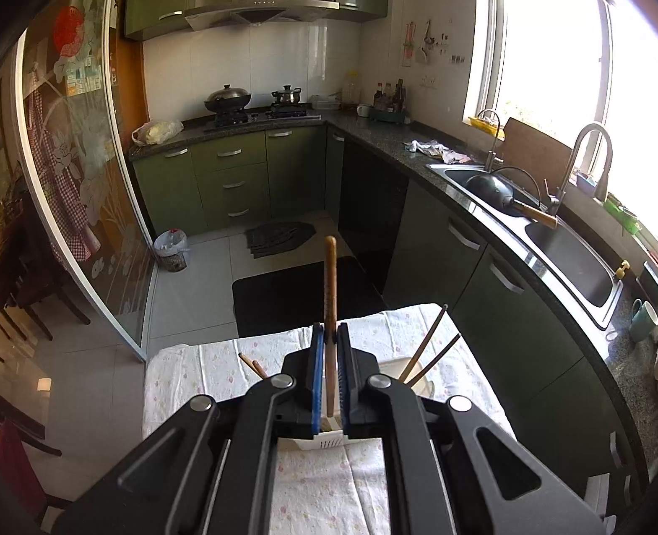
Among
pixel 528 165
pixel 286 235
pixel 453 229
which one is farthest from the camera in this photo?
pixel 286 235

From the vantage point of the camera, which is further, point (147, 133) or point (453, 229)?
point (147, 133)

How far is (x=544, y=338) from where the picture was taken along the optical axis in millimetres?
449

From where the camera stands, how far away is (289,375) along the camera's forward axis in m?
0.08

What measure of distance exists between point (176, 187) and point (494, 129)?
185.4cm

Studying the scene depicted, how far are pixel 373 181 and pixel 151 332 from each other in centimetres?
144.1

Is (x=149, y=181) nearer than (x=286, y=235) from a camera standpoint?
Yes

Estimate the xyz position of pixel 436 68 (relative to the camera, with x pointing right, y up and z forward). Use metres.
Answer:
(0.643, 1.186, 1.098)

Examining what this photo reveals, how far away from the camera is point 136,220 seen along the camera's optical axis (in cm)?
128.7

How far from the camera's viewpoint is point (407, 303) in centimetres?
111.1

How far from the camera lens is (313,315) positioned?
133.2cm

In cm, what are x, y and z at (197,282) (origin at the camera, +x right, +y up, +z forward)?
(-83.5, -9.5, 148.7)

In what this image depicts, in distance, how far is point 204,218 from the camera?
1.64 m

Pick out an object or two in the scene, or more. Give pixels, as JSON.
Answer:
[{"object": "white holder", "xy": [327, 442]}]

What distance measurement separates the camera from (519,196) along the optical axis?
0.76 metres

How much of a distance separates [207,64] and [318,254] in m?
1.70

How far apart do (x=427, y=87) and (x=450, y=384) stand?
5.345 ft

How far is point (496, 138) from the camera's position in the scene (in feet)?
2.89
